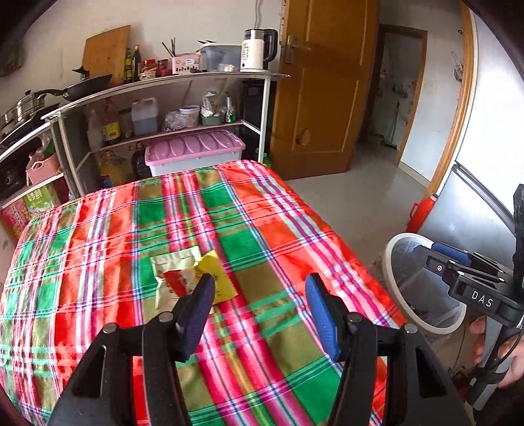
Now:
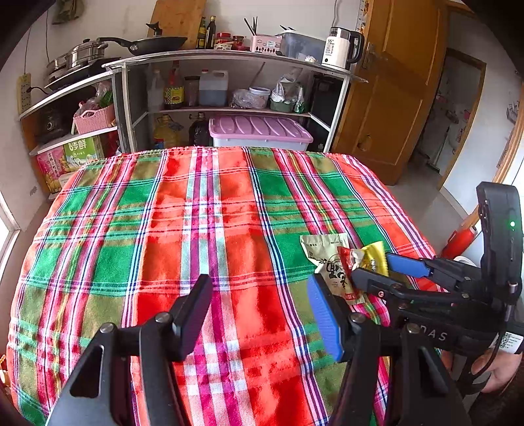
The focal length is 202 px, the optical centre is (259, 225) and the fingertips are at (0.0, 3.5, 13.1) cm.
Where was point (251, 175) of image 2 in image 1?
[133, 208]
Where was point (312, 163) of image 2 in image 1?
[197, 180]
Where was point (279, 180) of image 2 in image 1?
[158, 206]
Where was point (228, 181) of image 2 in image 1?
[116, 218]
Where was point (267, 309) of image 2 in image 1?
[124, 320]
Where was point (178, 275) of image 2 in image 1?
[76, 299]
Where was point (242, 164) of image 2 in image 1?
[129, 199]
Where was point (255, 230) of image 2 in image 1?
[125, 257]
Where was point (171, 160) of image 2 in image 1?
[83, 207]
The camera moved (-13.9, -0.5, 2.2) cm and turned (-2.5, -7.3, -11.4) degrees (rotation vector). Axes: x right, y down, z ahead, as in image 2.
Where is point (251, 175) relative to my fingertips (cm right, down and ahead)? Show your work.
Same point in image 1: (133, 208)
Lens distortion: too large to triangulate
Estimated depth ~ 26.9 cm
Right of the camera = (x - centre x) * depth / focal length = (251 - 259) * 26.9 / 202 = -1.1 cm
Down from the camera = (y - centre y) * depth / focal length = (175 - 225) * 26.9 / 202 = -6.7 cm
Offset = (right, down, depth) - fingertips = (-1.1, -6.7, 26.9) - (0.0, 3.5, 13.1) = (-1.1, -10.2, 13.8) cm
If I closed now, would that point be between the fingertips? no
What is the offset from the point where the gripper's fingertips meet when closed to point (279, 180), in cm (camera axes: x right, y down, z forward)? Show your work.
Same point in image 1: (158, 206)
Lens distortion: too large to triangulate
Estimated depth ~ 28.2 cm
Right of the camera ~ 2.8 cm
Down from the camera ~ -6.5 cm
Offset = (right, down, depth) - fingertips = (2.8, -6.5, 28.2) - (0.0, 3.5, 13.1) = (2.8, -10.0, 15.1) cm
If I closed now, would that point be between the fingertips? no
